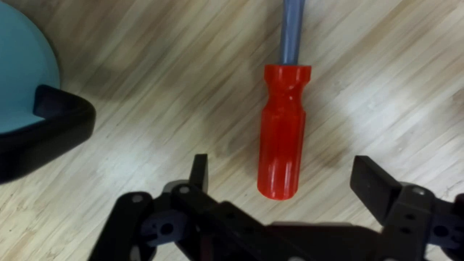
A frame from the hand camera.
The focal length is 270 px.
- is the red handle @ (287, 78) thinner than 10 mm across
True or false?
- false
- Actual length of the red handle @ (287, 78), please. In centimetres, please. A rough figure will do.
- 8 cm
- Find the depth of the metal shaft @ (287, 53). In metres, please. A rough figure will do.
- 0.14 m
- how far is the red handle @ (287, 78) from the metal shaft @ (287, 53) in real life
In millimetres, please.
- 15 mm
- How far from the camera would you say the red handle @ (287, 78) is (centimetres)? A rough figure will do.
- 14 cm
